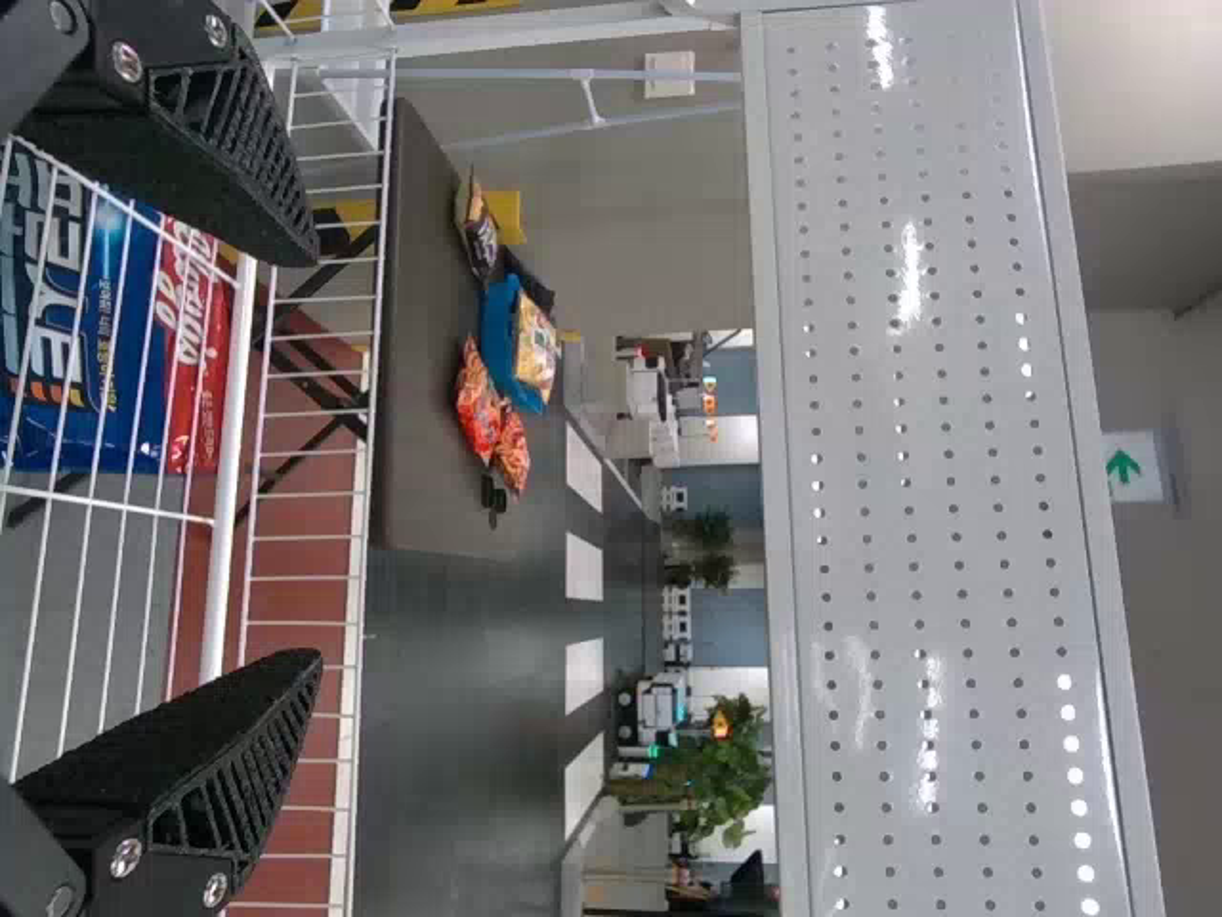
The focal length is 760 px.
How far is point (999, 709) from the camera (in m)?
0.39
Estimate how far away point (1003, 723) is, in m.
0.39
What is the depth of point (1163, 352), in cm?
203.3
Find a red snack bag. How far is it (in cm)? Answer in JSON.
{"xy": [478, 402], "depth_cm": 146.2}
